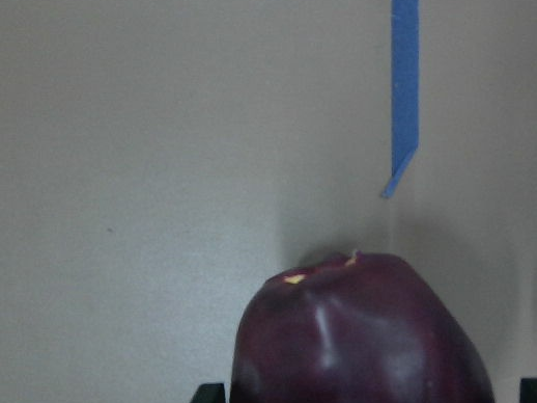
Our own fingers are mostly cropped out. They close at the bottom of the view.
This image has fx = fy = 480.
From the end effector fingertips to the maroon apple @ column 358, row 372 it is 1 in.
